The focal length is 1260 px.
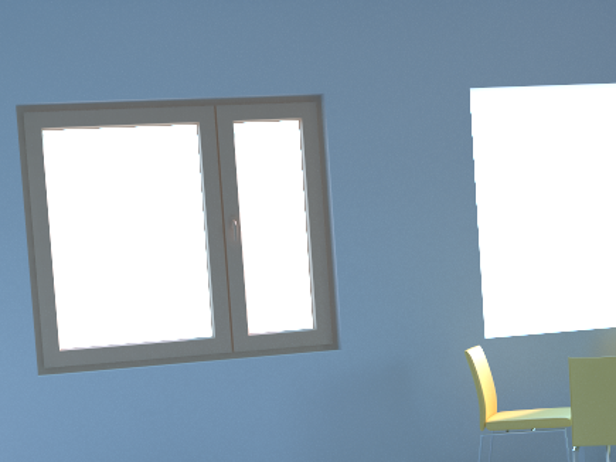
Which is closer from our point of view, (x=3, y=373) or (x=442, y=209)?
(x=3, y=373)

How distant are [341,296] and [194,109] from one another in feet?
3.79

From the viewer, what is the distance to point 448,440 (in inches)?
248

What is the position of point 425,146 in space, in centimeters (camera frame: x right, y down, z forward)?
(59, -42, 634)

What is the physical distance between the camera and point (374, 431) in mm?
6208

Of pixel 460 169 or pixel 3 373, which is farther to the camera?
pixel 460 169

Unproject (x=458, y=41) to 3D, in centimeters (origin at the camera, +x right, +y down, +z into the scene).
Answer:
(75, -94, 641)

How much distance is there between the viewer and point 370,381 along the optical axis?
6217 mm

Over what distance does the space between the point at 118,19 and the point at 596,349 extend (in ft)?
9.61

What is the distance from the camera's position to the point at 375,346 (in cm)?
623

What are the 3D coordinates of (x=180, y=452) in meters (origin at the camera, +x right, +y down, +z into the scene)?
(-0.61, 1.06, 5.97)

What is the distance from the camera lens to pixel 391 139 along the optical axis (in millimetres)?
6302

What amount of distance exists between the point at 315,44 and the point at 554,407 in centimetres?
221

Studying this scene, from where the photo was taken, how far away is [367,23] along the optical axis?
6.30 metres

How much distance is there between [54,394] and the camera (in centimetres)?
585

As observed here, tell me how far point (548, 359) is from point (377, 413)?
0.96m

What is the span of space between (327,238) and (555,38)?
61.9 inches

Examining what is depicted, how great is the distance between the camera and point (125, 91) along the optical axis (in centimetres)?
600

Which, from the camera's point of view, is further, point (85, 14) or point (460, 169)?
point (460, 169)

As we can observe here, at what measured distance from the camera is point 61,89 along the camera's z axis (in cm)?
593

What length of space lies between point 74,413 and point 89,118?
1390 mm
